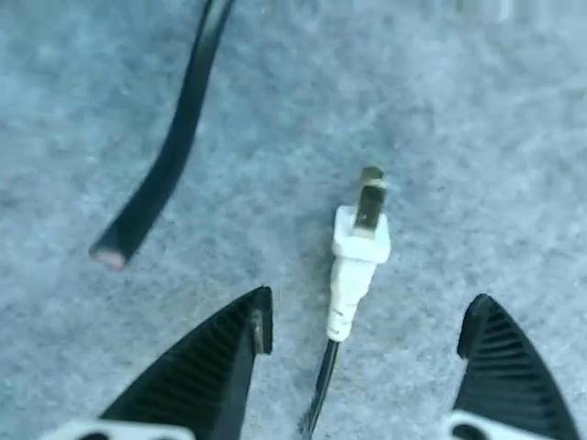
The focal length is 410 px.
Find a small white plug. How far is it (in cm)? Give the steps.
Position in the image: (361, 242)
Edges: (334, 253), (388, 257)
Apparent span = √((388 − 334)² + (257 − 253)²) = 54 px
Actual span ≈ 1.5 cm
Depth = focal length × actual span / apparent span = 410 × 1.5 / 54 = 11.4 cm
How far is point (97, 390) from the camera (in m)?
0.140
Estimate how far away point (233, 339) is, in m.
0.100
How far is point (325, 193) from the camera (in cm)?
12.0
